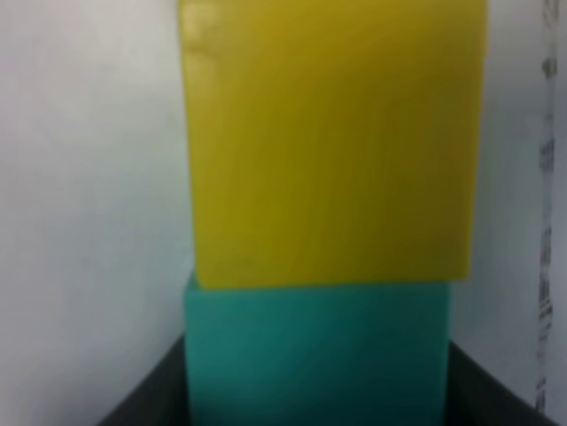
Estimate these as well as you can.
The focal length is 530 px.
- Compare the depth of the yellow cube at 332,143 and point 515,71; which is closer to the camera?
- The yellow cube at 332,143
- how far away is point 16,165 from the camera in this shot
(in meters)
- About 0.111 m
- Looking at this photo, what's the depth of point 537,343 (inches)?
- About 4.0 in
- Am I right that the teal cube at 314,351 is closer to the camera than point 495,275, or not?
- Yep
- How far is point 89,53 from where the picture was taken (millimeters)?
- About 107 mm
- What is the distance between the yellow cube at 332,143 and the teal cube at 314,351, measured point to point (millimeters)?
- About 34 mm
